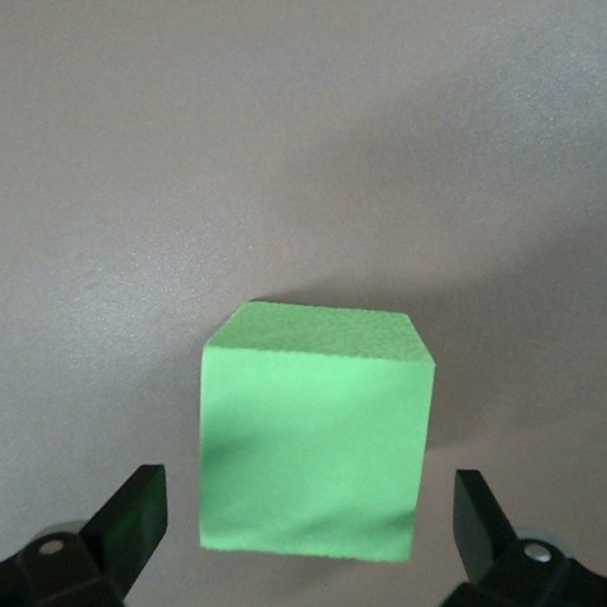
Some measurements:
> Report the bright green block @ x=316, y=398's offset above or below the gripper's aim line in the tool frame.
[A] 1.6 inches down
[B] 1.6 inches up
B
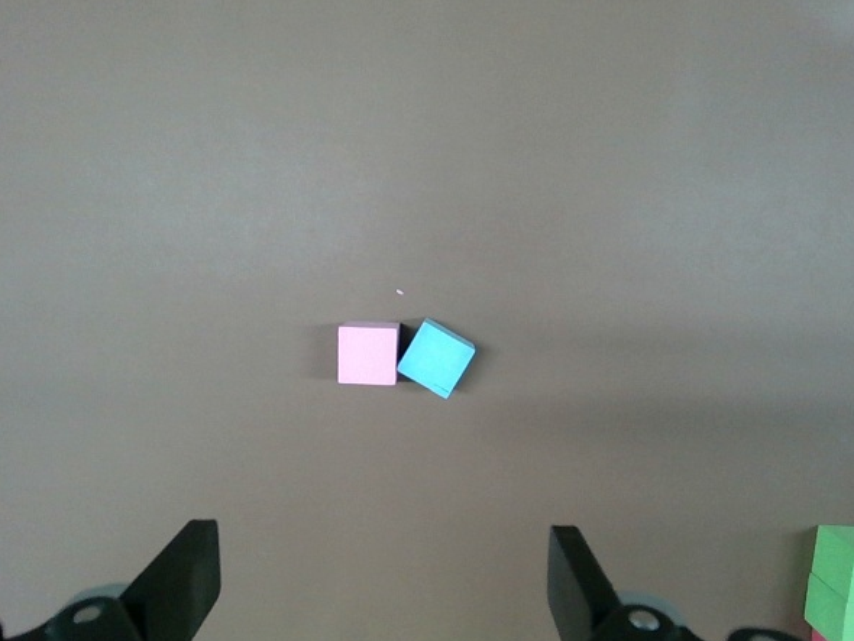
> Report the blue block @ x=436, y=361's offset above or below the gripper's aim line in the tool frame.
0.2 inches up
